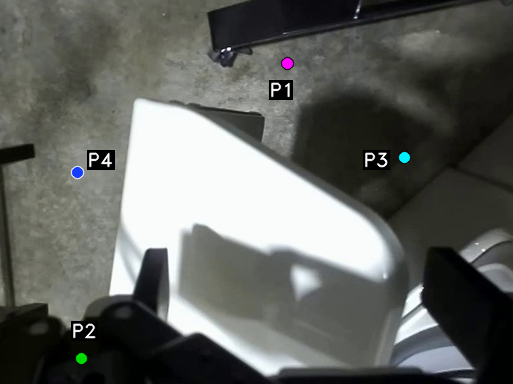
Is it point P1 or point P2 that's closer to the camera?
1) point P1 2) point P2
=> 2)
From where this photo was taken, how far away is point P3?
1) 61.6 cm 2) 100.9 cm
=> 2)
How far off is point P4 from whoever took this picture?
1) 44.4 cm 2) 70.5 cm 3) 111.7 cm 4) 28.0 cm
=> 3)
